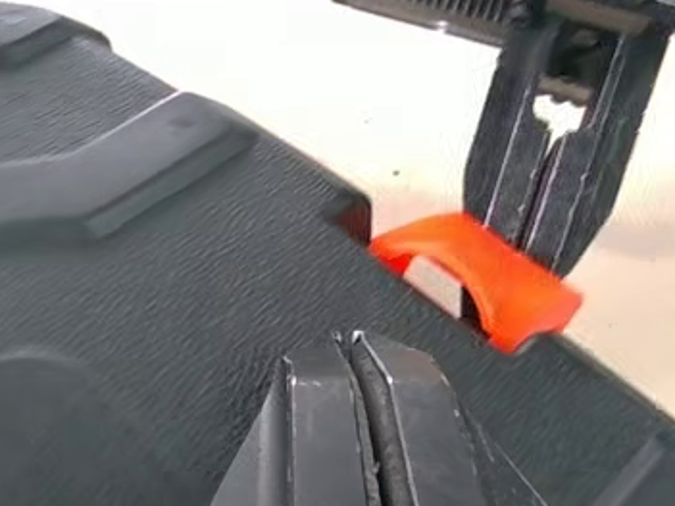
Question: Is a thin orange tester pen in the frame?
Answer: no

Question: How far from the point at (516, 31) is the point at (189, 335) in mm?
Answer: approximately 88 millimeters

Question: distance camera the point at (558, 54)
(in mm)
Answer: approximately 152 millimeters

